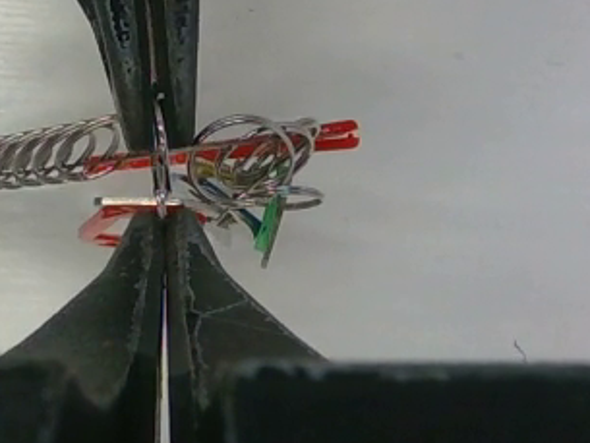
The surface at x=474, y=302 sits 32.8 centimeters from the camera.
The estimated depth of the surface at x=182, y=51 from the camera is 13.2 centimeters.
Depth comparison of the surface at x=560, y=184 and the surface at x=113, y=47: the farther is the surface at x=560, y=184.
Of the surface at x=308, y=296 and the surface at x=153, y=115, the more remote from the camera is the surface at x=308, y=296.
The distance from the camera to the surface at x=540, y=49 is 33.5 centimeters.
